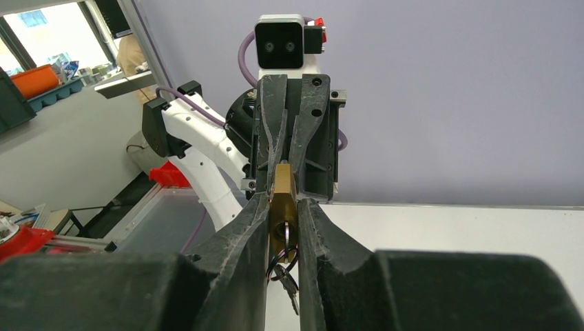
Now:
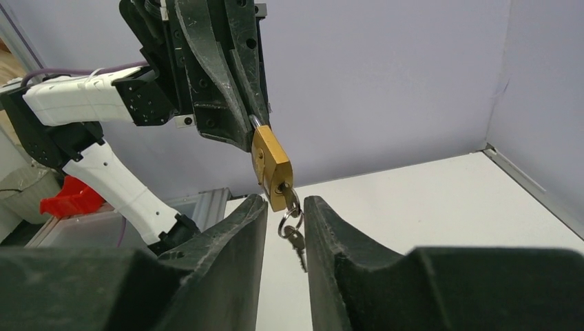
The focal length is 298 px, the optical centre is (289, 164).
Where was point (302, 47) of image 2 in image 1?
[398, 64]
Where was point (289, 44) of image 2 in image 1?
[384, 60]
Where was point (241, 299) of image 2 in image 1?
on the gripper
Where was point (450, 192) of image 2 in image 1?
[554, 255]
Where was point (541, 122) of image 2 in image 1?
out of view
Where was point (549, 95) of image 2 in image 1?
out of view
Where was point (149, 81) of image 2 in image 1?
moved
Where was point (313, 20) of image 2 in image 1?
[415, 36]
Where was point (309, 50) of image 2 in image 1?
[406, 68]
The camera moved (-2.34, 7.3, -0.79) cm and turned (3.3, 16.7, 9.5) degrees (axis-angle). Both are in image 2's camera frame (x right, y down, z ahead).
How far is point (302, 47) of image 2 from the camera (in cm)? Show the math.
Same point in image 1: (398, 64)
Lens distortion: small
With the camera's turn undone = (398, 64) rotated by (-3.3, -16.7, -9.5) degrees = (291, 79)
Parallax in y = 79 − 47 = 32 px
Pixels from centre = 79 − 164 = -85 px
Depth = (focal length × move down − pixels from centre × move ahead) / parallax = (298 × 7.3 − (-85) × (-0.79)) / 32 = (2175.4 − 67.15) / 32 = 2108.25 / 32 = 65.9 cm
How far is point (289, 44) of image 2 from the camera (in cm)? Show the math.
Same point in image 1: (384, 60)
Lens distortion: small
With the camera's turn undone = (384, 60) rotated by (-3.3, -16.7, -9.5) degrees = (278, 76)
Parallax in y = 76 − 44 = 32 px
Pixels from centre = 76 − 164 = -88 px
Depth = (focal length × move down − pixels from centre × move ahead) / parallax = (298 × 7.3 − (-88) × (-0.79)) / 32 = (2175.4 − 69.52) / 32 = 2105.88 / 32 = 65.8 cm
